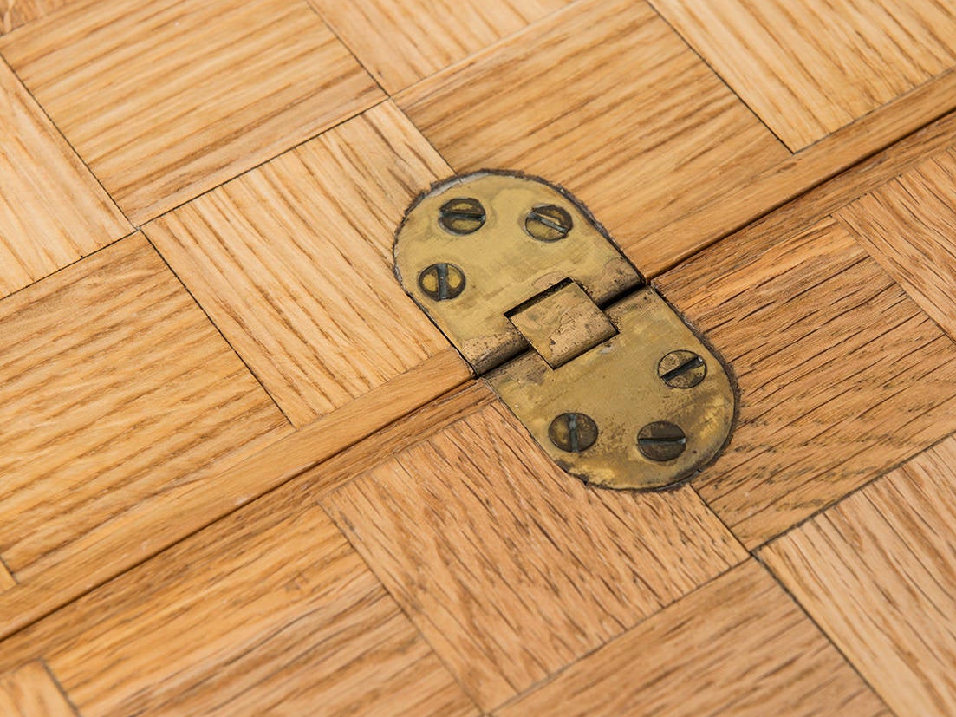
How far off is the spot at pixel [939, 394] from the brass hinge at pixel [567, 329], in m? Use a full sentence.
Answer: The brass hinge at pixel [567, 329] and the spot at pixel [939, 394] are 0.046 m apart.
Tell me the distance from the camera to the brass hinge at pixel [567, 329]. (in m) Use a full sentence.
Answer: The camera's distance to the brass hinge at pixel [567, 329] comes out to 0.299 m.
what's the real distance the spot at pixel [952, 235] to the spot at pixel [883, 713]
(in m) Use a full sentence.
Answer: The distance from the spot at pixel [952, 235] to the spot at pixel [883, 713] is 0.065 m.
How far off is the spot at pixel [952, 235] from whoever took this picture, in m? Use a full sentence.
Answer: The spot at pixel [952, 235] appears at a camera distance of 0.305 m.
I'd like the distance from the camera to the spot at pixel [587, 342]. (in m) Use a full sentence.
Answer: The camera's distance to the spot at pixel [587, 342] comes out to 0.299 m.
From where this photo was taken, how far away is the spot at pixel [883, 713], in m? Use a full sentence.
Answer: The picture puts the spot at pixel [883, 713] at a depth of 0.276 m.
